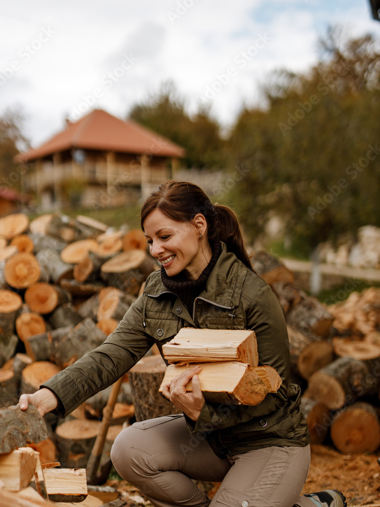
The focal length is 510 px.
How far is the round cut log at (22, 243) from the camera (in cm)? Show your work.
Edge pixels: (9, 244), (33, 244)
Actual size ≈ 24.0 cm
Size in the image = 33 − 9 = 24 px
Depth = focal length × actual size / size in the image = 510 × 24.0 / 24 = 510.0 cm
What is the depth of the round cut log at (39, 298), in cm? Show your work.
Edge pixels: (24, 298), (58, 298)
Actual size ≈ 29.7 cm
Size in the image = 58 − 24 = 34 px
Depth = focal length × actual size / size in the image = 510 × 29.7 / 34 = 445.5 cm
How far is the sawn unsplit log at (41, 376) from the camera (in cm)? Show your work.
Edge pixels: (21, 394), (55, 364)
Actual size ≈ 35.6 cm
Size in the image = √((55 − 21)² + (394 − 364)²) = 45 px
Depth = focal length × actual size / size in the image = 510 × 35.6 / 45 = 403.5 cm
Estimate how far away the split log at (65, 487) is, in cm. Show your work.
Edge pixels: (45, 485), (87, 485)
Actual size ≈ 17.3 cm
Size in the image = 87 − 45 = 42 px
Depth = focal length × actual size / size in the image = 510 × 17.3 / 42 = 210.1 cm
